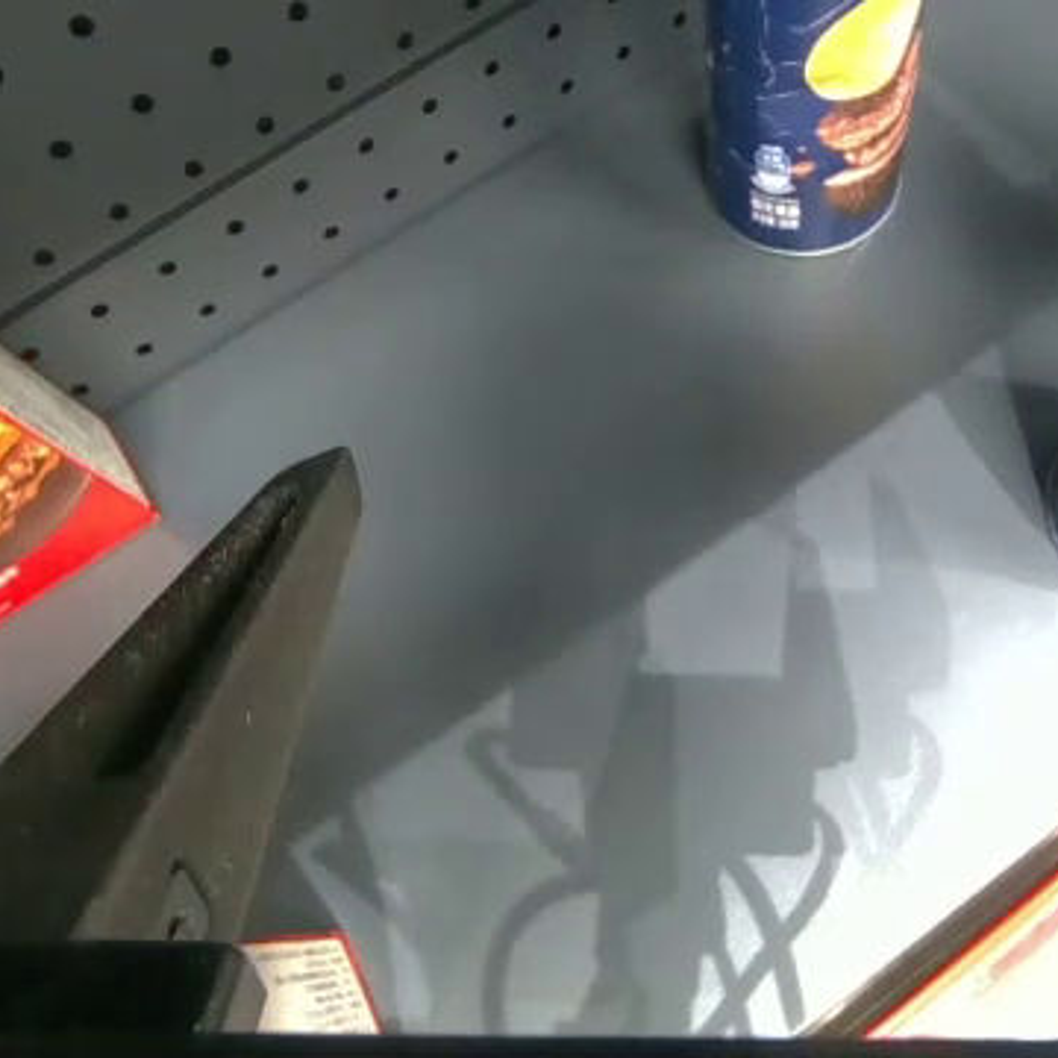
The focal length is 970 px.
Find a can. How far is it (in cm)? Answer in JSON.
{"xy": [809, 57], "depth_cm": 24.9}
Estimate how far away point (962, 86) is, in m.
0.346
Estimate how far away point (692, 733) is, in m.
0.276
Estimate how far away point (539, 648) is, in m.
0.288
